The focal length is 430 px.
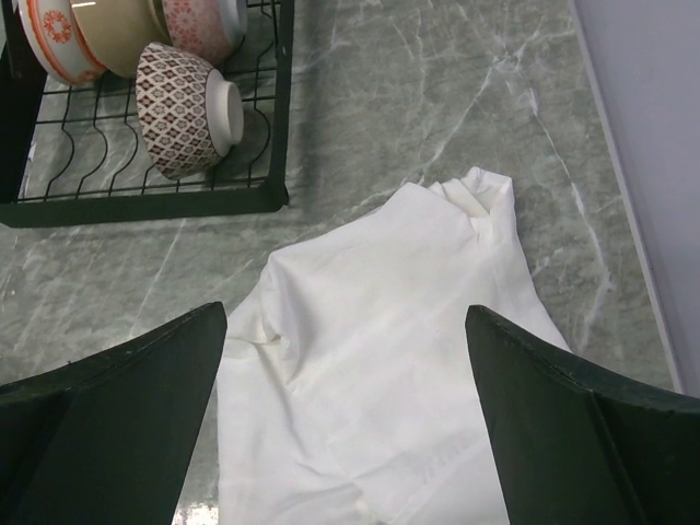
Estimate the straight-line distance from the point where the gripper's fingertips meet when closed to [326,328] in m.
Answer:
0.221

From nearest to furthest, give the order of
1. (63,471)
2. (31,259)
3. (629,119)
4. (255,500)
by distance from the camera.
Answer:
(63,471) → (255,500) → (629,119) → (31,259)

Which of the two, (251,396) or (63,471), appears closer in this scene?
(63,471)

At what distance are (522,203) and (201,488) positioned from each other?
14.54 inches

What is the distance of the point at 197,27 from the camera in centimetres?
38.9

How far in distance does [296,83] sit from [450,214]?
0.238 m

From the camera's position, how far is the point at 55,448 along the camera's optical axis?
0.222 feet

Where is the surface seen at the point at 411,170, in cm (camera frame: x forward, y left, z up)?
(41.5, -5.1, 8.7)

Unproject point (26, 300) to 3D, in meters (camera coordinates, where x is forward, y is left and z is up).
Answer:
(0.419, 0.327, -0.039)

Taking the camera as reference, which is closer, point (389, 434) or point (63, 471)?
point (63, 471)

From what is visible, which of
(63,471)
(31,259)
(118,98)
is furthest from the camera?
(118,98)

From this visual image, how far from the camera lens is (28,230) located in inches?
17.43

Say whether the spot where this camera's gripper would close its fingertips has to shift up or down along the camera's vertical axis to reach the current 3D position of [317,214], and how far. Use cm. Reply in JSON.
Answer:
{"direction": "up", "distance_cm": 6.2}

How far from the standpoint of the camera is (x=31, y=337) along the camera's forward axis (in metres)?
0.406

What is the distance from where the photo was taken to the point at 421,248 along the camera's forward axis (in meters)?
0.348

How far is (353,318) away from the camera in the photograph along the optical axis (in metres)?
0.364

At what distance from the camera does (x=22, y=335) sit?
40.8 centimetres

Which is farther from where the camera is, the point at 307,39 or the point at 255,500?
the point at 307,39

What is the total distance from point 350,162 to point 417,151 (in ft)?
0.217

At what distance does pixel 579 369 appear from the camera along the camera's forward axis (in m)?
0.088

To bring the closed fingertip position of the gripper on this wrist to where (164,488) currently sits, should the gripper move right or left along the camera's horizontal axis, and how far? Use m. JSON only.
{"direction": "left", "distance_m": 0.043}

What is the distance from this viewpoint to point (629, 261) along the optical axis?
0.366m

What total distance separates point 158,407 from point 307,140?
0.372 meters

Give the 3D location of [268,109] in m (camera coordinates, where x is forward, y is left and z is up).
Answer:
(0.454, 0.096, 0.160)

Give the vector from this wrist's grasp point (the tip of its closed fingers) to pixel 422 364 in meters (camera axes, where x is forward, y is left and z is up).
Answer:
(0.198, -0.057, -0.066)

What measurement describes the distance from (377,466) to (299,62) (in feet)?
1.341

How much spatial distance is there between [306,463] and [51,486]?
0.978ft
